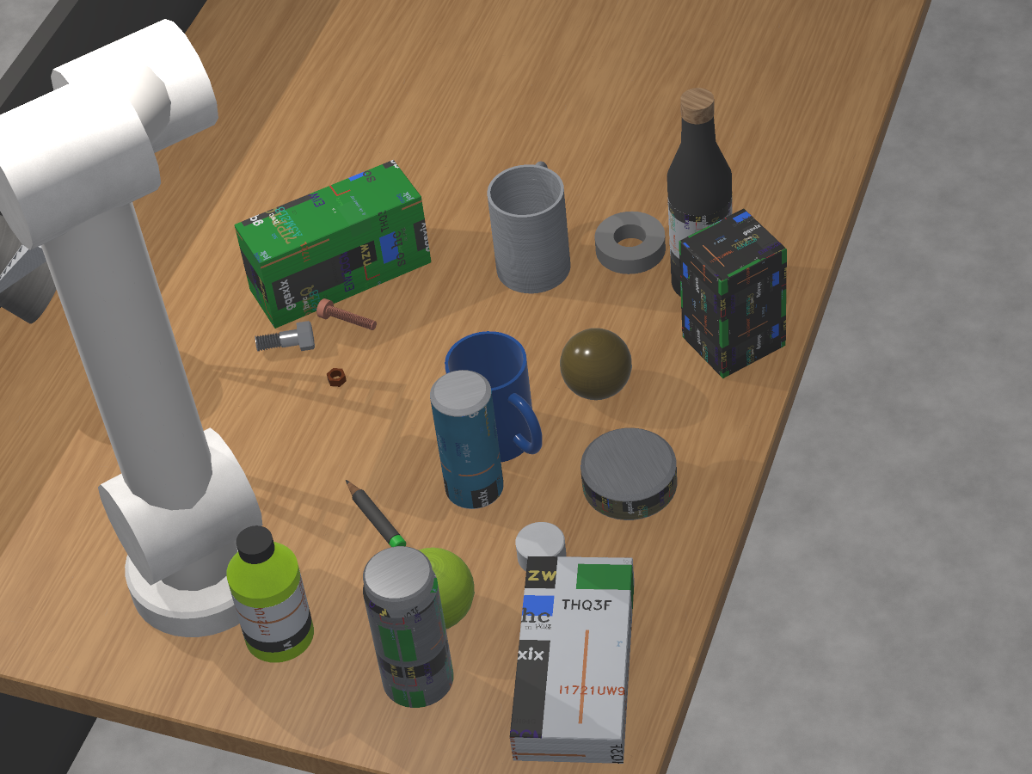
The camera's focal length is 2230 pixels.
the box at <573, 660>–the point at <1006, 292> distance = 4 ft.
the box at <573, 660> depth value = 6 ft.
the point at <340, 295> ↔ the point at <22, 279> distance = 1 ft.
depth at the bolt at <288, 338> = 7 ft.
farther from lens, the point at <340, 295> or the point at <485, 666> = The point at <340, 295>.
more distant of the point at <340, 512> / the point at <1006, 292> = The point at <1006, 292>.
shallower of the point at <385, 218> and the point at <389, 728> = The point at <389, 728>.
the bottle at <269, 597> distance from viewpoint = 6 ft.
